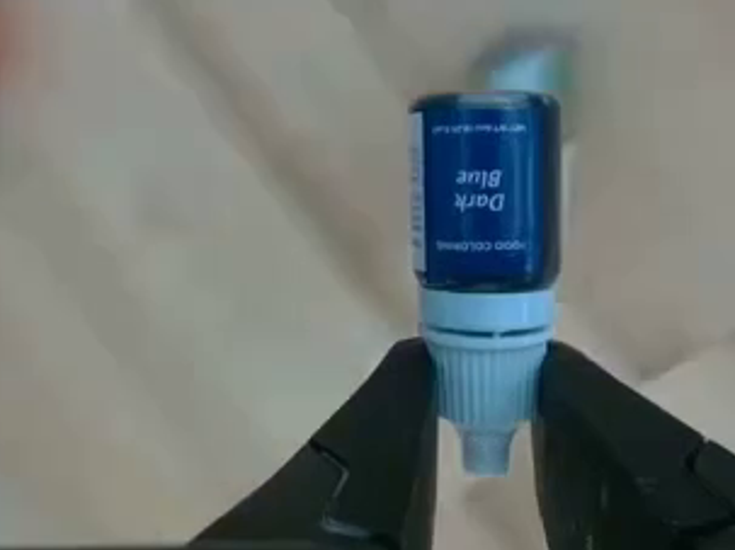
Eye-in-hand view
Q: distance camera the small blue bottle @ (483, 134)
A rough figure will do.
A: 9 cm
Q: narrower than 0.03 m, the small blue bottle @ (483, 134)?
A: yep
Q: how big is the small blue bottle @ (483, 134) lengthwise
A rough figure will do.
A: 5 cm
